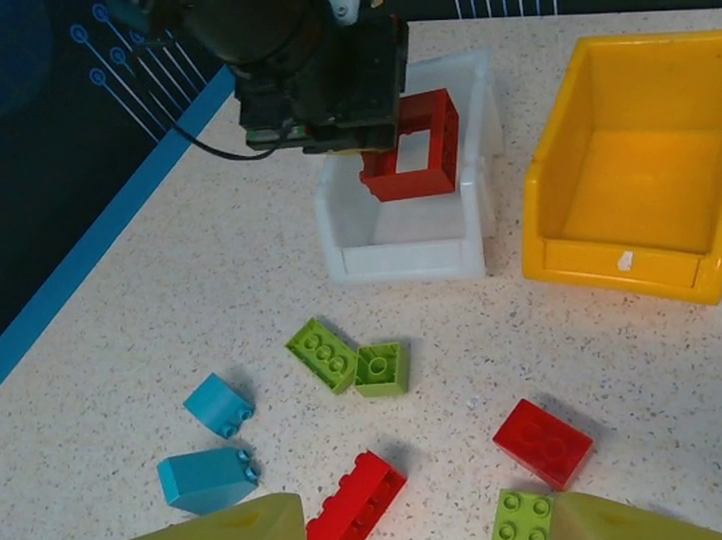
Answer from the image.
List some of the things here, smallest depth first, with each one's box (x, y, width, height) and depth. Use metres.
red toy block: [492, 400, 102, 91], 0.295 m
blue toy block: [157, 447, 102, 68], 0.341 m
red toy block: [360, 89, 99, 112], 0.341 m
green toy block: [355, 343, 55, 54], 0.367 m
blue toy block: [184, 373, 71, 66], 0.379 m
green toy block: [287, 319, 71, 76], 0.389 m
white plastic bin: [315, 51, 188, 232], 0.429 m

